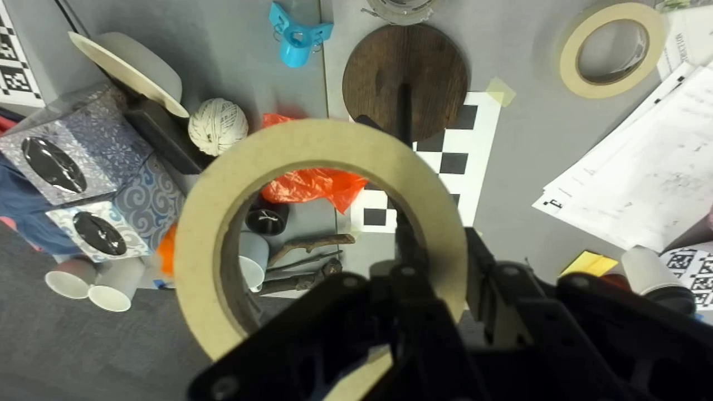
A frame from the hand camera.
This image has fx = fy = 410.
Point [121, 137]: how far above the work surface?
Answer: roughly 7.1cm
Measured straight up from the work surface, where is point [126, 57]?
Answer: roughly 9.3cm
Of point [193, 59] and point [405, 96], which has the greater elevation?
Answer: point [405, 96]
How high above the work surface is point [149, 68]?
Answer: roughly 8.7cm
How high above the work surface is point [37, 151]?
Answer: roughly 13.2cm
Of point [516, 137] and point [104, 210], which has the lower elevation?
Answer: point [516, 137]
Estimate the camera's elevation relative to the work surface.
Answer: roughly 55.2cm
